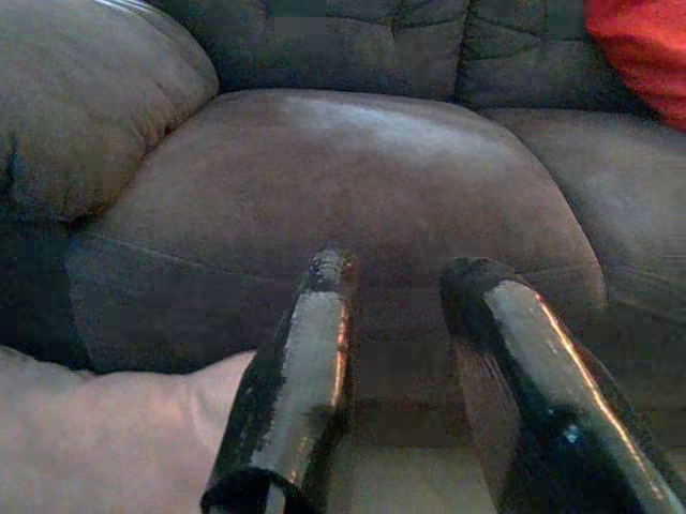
Is the surface at (494, 302) or is the surface at (519, 267) the farther one from the camera?
(A) the surface at (494, 302) (B) the surface at (519, 267)
(B)
From where this photo was taken, how far away is the surface at (588, 332)?
(A) 16.6 inches (B) 75.2 inches (C) 45.5 inches (D) 27.5 inches
(A)
camera to the surface at (356, 240) distance pls
(A) 1.7 inches (B) 15.3 inches (C) 7.4 inches (D) 3.5 inches
(B)
Along the viewing direction, how far away is the surface at (411, 384)?
(A) 17.2 inches (B) 28.2 inches
(A)
Give the depth of the surface at (385, 109) relative to the camera.
(A) 23.3 inches (B) 11.4 inches
(A)
